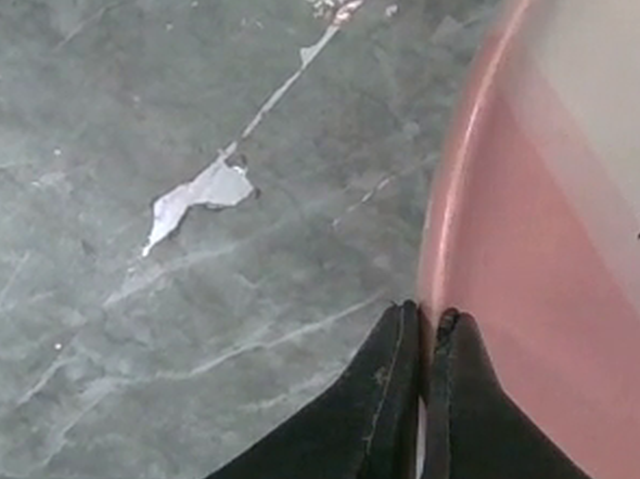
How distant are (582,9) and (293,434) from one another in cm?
9.1

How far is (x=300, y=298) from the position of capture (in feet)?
0.864

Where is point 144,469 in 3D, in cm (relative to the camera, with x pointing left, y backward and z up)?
(4.8, -27.6, -6.4)

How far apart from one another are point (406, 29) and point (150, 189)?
82 millimetres

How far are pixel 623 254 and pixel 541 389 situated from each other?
0.093 ft

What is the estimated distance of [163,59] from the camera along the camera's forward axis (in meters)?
0.259

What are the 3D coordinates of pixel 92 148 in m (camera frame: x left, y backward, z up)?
(0.060, -0.265, 0.025)

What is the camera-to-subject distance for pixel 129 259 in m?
0.268

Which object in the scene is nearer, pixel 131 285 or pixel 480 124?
pixel 480 124

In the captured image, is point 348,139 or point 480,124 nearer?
point 480,124

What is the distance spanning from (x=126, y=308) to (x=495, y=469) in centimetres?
19.9

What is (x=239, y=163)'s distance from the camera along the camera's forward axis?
260 millimetres

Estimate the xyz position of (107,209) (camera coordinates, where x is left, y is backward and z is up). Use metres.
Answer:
(0.056, -0.267, 0.008)

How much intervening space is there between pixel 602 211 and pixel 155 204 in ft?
0.461

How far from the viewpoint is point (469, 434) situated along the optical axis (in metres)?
0.092

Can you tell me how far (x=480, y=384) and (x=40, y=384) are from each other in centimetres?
19.5

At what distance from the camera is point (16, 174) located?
0.881ft

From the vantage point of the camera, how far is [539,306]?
0.512ft

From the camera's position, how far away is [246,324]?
0.874 feet

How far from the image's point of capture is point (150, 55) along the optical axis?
259mm
